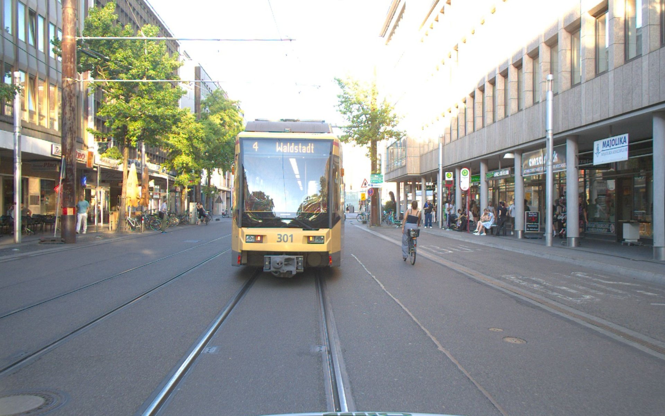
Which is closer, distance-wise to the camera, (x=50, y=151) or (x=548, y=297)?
(x=548, y=297)

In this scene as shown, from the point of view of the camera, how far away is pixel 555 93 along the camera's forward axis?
793 inches

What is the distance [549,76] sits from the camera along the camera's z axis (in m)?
20.3

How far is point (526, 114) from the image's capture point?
77.1 feet

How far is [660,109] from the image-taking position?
14.8 m

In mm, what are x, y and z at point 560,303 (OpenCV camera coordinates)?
(3812, 1619, 9594)

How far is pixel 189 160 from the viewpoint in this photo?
4119cm

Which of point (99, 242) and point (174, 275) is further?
point (99, 242)

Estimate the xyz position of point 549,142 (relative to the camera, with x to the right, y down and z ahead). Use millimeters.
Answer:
(7727, -2166, 20388)

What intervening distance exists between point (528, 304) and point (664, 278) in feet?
13.0

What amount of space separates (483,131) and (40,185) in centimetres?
2290

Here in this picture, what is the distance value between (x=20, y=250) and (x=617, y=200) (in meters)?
22.2

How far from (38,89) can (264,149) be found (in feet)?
77.0

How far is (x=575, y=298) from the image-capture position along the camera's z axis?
9964mm

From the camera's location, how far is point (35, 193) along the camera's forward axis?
27835 mm

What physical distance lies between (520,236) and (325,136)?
1625 cm

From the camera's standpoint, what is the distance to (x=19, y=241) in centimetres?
2025

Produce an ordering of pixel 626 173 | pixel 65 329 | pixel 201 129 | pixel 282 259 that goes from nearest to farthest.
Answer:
1. pixel 65 329
2. pixel 282 259
3. pixel 626 173
4. pixel 201 129

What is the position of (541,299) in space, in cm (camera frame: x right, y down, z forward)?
(365, 162, 1004)

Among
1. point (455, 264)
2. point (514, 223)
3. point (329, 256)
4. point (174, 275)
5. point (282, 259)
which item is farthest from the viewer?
point (514, 223)

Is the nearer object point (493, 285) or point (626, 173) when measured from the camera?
point (493, 285)

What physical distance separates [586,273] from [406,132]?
30.4 metres

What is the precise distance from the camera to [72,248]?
776 inches
